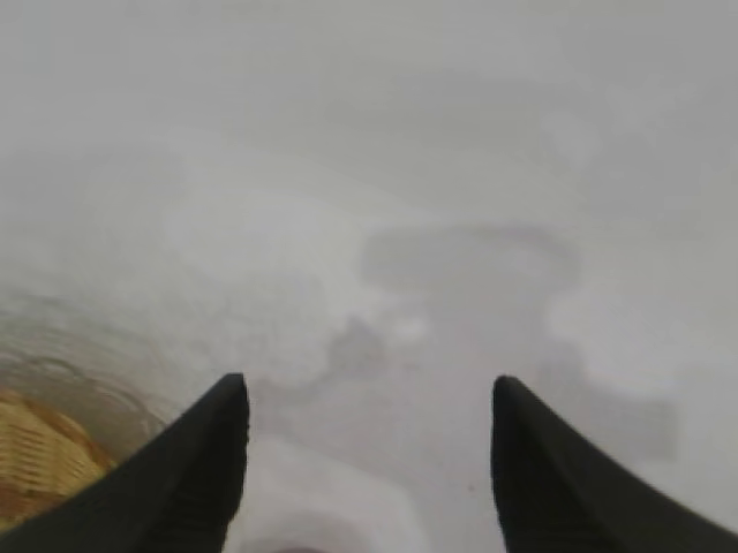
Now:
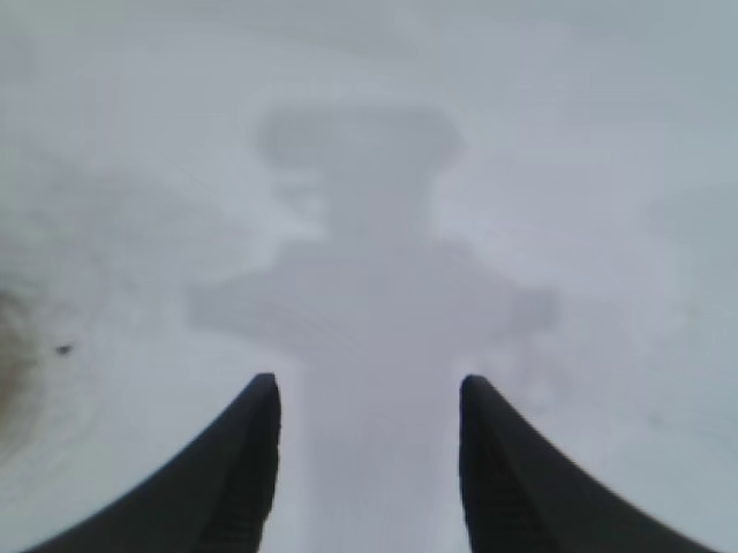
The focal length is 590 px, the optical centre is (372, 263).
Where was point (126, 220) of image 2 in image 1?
[268, 365]
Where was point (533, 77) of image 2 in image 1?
[720, 217]
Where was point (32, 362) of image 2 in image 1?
hidden
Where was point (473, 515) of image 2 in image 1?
on the gripper
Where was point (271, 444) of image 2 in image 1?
on the gripper
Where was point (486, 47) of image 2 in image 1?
[660, 186]
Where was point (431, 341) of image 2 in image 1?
hidden
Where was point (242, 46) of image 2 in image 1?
[394, 191]
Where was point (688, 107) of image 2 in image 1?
out of view
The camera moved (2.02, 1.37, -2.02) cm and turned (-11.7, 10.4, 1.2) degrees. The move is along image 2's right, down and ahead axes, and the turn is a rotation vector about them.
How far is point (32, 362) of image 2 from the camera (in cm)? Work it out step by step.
Match in image 1: hidden, so can't triangulate
Depth: about 28.3 cm
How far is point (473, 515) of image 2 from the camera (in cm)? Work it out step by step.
Match in image 1: it moves with the camera, so can't triangulate
Depth: about 10.9 cm
